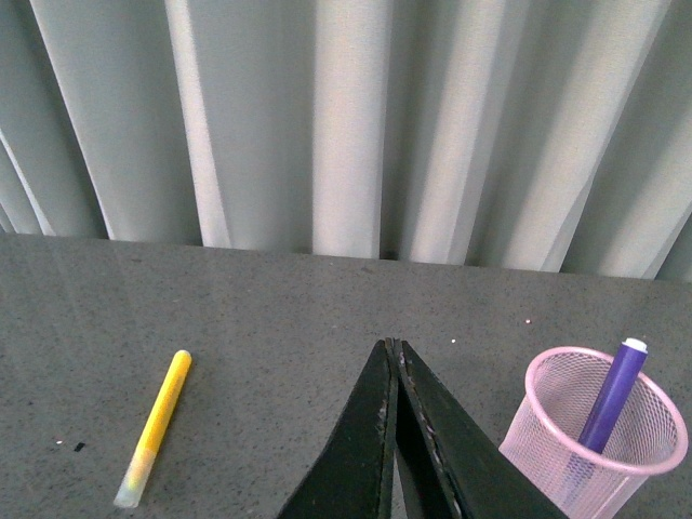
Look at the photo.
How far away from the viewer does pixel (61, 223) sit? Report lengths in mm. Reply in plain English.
Pixel (61, 223) has a depth from the camera of 556 millimeters.
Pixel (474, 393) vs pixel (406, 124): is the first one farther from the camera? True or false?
false
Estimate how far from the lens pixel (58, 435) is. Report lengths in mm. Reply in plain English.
The range from the camera to pixel (58, 435) is 332 millimeters.
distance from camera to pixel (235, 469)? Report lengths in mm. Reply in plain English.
Pixel (235, 469) is at a depth of 314 millimeters.
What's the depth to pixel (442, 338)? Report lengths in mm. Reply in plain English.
The distance between the lens and pixel (442, 338) is 443 millimeters.
